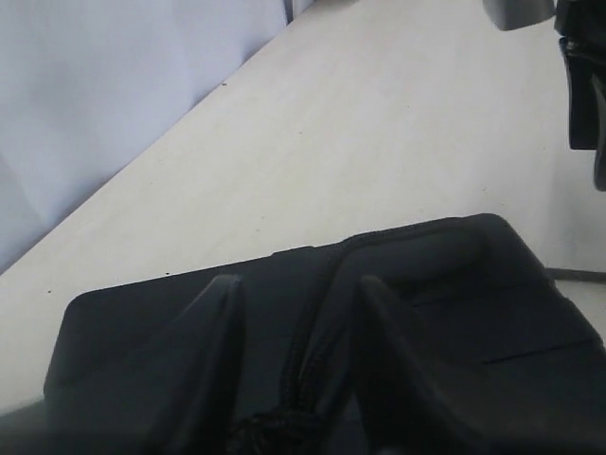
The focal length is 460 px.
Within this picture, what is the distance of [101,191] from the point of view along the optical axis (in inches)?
18.71

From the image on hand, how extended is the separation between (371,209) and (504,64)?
0.311 metres

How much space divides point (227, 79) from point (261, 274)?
461mm

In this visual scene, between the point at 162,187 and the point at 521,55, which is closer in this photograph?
the point at 162,187

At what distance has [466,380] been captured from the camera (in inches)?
2.78

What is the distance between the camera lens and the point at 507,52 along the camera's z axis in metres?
0.599

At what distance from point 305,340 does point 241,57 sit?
567 millimetres

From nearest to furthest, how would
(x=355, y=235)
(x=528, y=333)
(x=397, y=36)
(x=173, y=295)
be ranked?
(x=528, y=333) → (x=173, y=295) → (x=355, y=235) → (x=397, y=36)

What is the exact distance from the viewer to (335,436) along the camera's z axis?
0.632 feet

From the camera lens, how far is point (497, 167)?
41.9cm

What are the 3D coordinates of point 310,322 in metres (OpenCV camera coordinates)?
(0.005, 0.060, 0.240)

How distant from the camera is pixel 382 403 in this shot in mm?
94

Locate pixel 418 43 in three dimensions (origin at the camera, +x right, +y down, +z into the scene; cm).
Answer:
(16.8, -23.3, 67.0)

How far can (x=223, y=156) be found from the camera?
1.636 feet

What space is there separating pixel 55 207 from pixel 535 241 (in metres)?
0.415

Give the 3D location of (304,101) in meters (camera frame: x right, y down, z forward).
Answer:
(0.004, -0.129, 0.578)

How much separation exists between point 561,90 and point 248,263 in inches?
16.36

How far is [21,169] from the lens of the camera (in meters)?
0.406

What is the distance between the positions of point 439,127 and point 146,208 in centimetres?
30.5

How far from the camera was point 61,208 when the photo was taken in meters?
0.447

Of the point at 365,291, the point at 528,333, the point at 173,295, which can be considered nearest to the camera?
the point at 365,291

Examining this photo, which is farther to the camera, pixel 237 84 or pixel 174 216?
pixel 237 84

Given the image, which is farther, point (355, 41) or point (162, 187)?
point (355, 41)
